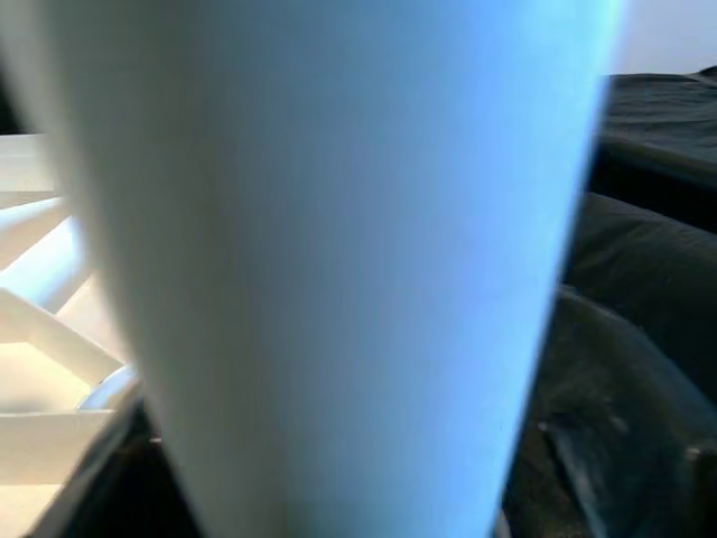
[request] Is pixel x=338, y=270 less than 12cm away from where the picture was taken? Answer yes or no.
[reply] Yes
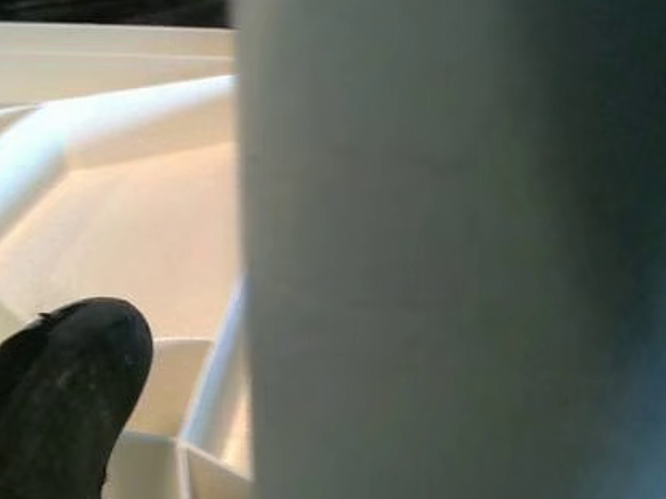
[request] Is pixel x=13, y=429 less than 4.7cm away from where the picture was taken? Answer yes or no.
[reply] No
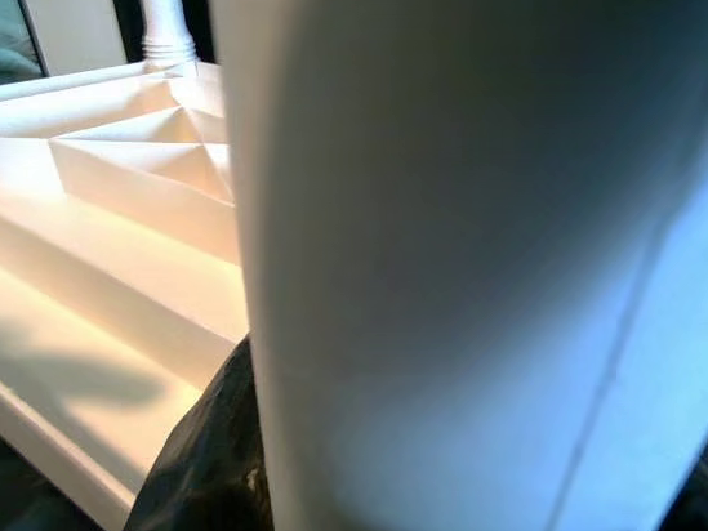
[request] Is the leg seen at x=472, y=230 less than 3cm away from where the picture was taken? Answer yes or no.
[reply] No
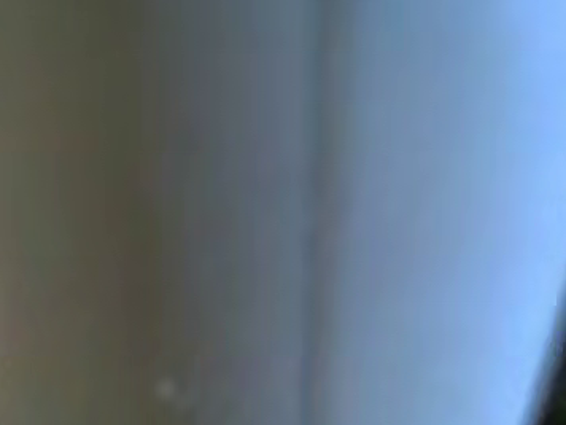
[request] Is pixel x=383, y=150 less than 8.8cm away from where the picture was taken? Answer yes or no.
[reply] Yes
